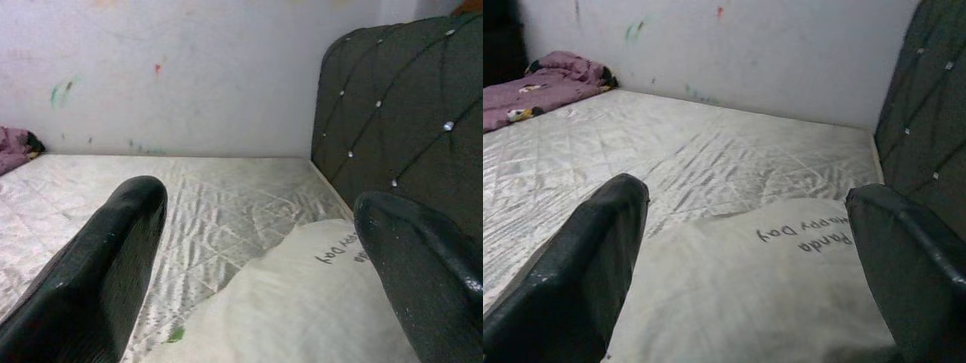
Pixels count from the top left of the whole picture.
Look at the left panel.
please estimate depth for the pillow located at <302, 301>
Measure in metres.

The pillow located at <302, 301> sits about 0.412 m away.

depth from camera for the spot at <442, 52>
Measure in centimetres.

The camera is 61.8 cm from the spot at <442, 52>.

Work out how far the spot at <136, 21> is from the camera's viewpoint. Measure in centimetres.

It's 120.6 cm away.

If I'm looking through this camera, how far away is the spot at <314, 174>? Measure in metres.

The camera is 1.244 m from the spot at <314, 174>.

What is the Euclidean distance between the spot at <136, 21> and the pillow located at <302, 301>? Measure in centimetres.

Roughly 122.9 cm in a straight line.

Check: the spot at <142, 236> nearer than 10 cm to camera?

yes

